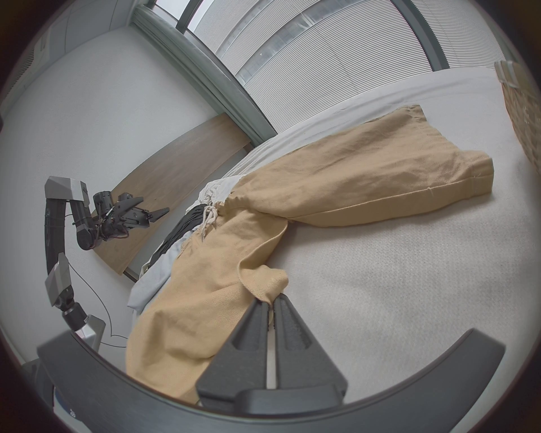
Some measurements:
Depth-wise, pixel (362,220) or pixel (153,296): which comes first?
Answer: Going with pixel (362,220).
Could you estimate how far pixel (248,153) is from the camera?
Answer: Around 134 centimetres.
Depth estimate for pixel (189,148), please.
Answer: It's about 96 centimetres away.
